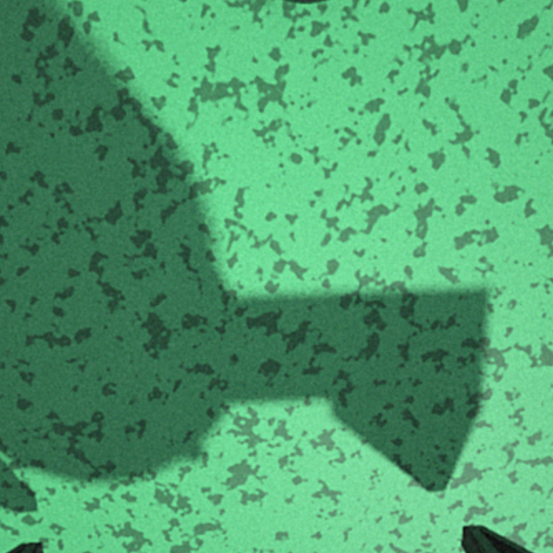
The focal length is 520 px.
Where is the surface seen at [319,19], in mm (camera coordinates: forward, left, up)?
(92, -7, 44)

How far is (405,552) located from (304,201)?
82 millimetres

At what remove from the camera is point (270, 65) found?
3.66 inches

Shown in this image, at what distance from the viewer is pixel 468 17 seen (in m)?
0.094

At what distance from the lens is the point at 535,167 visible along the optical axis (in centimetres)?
10.0

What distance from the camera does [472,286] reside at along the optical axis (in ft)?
0.342

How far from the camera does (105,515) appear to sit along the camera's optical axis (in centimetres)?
10.9

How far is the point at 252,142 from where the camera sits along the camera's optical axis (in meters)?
0.095

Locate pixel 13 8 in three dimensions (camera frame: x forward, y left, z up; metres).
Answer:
(0.088, 0.044, 0.045)

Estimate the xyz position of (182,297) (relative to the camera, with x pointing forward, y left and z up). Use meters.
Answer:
(0.100, 0.018, -0.004)

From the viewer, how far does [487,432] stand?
111 mm

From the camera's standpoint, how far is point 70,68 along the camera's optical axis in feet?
0.297

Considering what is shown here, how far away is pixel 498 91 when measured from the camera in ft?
0.318
